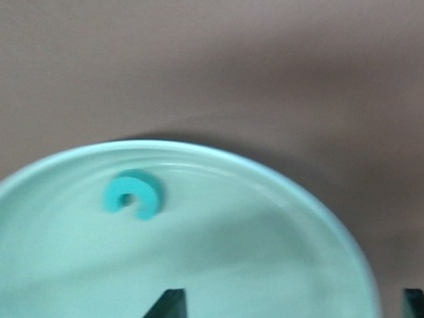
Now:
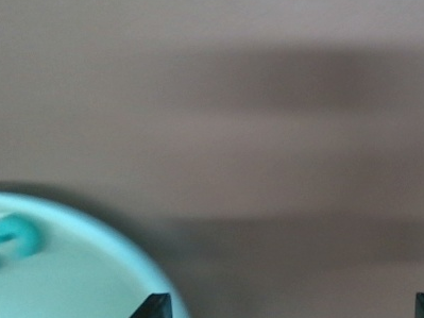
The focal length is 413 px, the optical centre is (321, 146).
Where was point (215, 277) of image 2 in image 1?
[358, 192]
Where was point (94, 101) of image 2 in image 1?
[178, 14]
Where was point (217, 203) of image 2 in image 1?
[343, 100]
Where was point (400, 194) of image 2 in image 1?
out of view
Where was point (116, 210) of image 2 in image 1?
[231, 142]
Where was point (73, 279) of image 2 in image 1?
[203, 237]
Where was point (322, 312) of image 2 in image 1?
out of view
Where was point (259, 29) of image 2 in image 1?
out of view
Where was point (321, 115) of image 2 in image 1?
out of view
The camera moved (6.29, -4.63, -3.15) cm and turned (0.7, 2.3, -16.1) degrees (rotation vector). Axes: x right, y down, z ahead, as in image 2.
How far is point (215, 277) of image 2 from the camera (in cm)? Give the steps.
Same point in image 1: (358, 192)
Lens distortion: small
Corrected for the turn = (358, 192) rotated by (-0.7, -2.3, 16.1) degrees = (327, 203)
Shift in x = 327 - 215 = 112 px
Pixels from centre = 327 - 321 = 6 px
Depth = (focal length · move right - pixels from centre · move ahead) / shift = (413 · 6.29 - 6 · (-3.15)) / 112 = (2597.77 - (-18.9)) / 112 = 2616.67 / 112 = 23.4 cm
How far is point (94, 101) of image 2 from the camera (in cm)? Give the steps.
Same point in image 1: (178, 14)
Lens distortion: small
Corrected for the turn = (178, 14) rotated by (-0.7, -2.3, 16.1) degrees = (202, -19)
Shift in y = -19 - 101 = -120 px
Pixels from centre = -19 - 146 = -165 px
Depth = (focal length · move down - pixels from centre · move ahead) / shift = (413 · (-4.63) - (-165) · (-3.15)) / (-120) = (-1912.19 - 519.75) / (-120) = -2431.94 / (-120) = 20.3 cm
